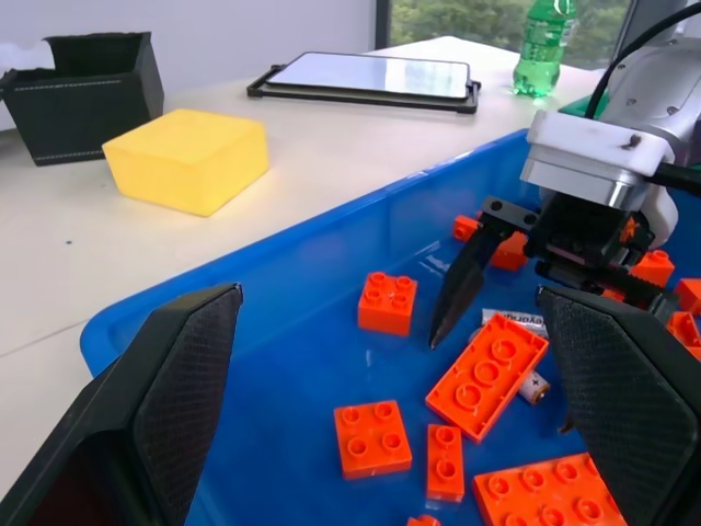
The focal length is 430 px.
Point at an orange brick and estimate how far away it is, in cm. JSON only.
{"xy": [374, 444], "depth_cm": 19.1}
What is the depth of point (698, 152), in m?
0.209
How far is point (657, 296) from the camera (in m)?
0.195
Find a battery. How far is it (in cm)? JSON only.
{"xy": [533, 322], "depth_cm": 24.6}
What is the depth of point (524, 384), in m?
0.218
